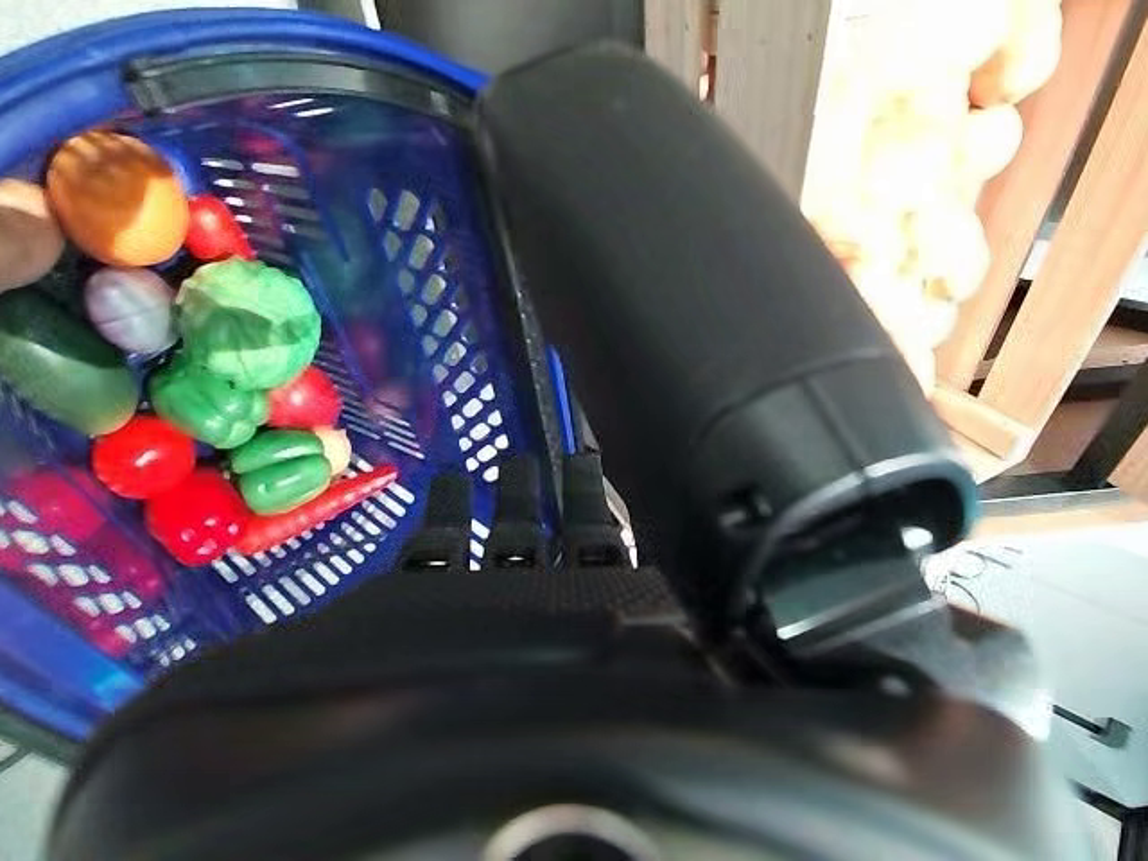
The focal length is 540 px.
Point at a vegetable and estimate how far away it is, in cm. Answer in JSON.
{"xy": [248, 318], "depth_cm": 39.5}
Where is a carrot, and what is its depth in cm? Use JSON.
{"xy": [269, 530], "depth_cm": 49.0}
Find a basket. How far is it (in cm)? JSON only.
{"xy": [329, 130], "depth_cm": 32.0}
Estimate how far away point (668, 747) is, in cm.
4.9
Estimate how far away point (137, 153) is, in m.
0.352
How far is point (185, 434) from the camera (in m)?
0.439
